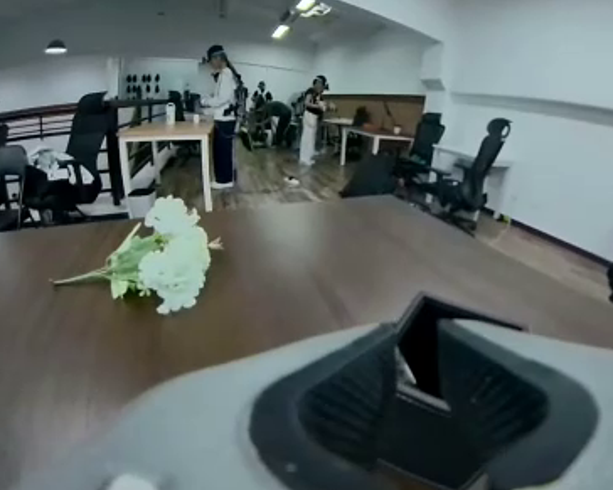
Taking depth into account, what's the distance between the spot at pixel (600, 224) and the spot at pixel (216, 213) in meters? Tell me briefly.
Around 2.87 m, point to point.
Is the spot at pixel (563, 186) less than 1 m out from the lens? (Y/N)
N.
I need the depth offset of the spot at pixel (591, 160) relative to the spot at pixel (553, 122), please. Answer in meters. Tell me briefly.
I'd say -0.25 m.
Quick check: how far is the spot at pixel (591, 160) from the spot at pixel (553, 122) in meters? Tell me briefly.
roughly 0.57 m
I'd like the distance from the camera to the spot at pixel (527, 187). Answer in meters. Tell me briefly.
Around 1.94 m.
